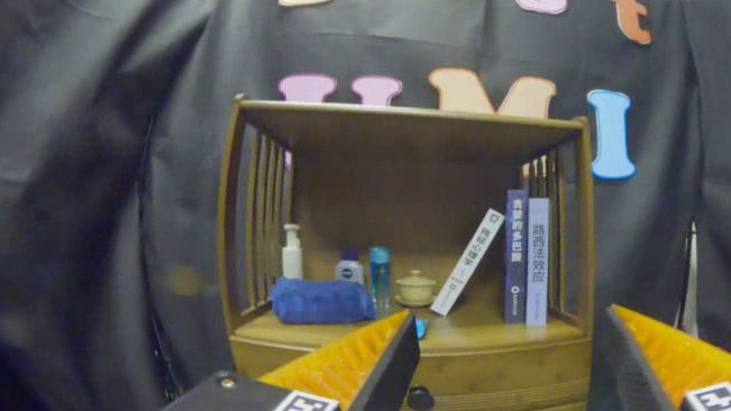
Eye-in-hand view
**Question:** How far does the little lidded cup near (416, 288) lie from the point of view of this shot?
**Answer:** about 738 mm

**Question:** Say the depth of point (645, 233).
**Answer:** about 840 mm

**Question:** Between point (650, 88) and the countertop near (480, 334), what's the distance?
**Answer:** about 1090 mm

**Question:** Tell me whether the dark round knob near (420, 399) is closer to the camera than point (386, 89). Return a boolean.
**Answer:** true

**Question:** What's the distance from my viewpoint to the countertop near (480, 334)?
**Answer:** about 542 mm

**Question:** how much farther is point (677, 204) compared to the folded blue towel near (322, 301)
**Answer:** about 255 mm

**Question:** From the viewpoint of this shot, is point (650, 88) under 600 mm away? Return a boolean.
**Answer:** false

